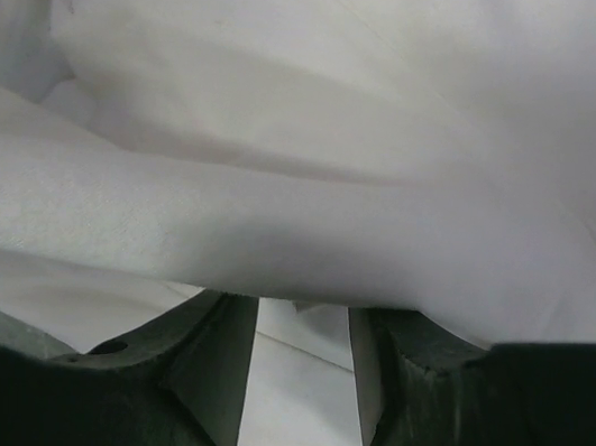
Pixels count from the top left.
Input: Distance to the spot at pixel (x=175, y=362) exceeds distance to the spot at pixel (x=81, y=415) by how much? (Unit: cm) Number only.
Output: 2.1
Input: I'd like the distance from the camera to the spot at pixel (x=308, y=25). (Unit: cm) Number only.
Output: 13.2
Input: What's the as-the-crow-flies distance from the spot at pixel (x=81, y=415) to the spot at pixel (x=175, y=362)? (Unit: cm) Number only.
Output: 2.2
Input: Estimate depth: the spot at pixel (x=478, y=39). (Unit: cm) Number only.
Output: 11.9
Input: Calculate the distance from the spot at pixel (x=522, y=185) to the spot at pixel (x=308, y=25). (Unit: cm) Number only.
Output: 8.0
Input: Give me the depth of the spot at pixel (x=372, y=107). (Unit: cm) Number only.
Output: 13.3
